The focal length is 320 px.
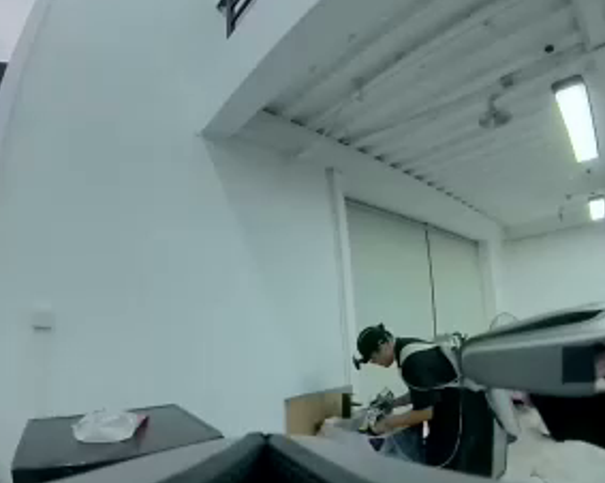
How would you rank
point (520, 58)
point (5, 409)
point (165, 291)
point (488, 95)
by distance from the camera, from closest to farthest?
point (5, 409)
point (165, 291)
point (520, 58)
point (488, 95)

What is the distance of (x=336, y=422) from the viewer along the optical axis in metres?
1.912

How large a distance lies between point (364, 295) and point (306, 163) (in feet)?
4.055

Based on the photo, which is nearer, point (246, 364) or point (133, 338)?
point (133, 338)

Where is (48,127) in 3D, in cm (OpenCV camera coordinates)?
(-129.4, -63.6, 133.2)

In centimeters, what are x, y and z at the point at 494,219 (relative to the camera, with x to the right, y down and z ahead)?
(298.6, -38.4, 475.4)

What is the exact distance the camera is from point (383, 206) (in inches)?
126.97

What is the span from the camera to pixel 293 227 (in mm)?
2250

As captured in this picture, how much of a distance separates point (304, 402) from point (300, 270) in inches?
34.90

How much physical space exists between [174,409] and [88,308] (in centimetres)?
63.7

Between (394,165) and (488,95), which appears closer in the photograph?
(488,95)

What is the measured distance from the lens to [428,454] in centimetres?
163.0

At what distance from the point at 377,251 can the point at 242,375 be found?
73.28 inches

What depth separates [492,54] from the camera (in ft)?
5.619

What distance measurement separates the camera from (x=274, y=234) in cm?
212.2

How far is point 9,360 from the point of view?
0.988 meters

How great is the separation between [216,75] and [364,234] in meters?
1.869

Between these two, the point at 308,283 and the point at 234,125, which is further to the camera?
the point at 308,283

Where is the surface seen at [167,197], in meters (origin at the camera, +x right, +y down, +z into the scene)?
(-0.741, -0.255, 1.683)

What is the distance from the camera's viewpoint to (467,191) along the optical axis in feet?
12.333

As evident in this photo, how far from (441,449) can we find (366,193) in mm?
2163

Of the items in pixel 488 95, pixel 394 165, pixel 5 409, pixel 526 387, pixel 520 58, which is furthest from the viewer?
pixel 394 165

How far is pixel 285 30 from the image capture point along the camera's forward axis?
131.3 cm
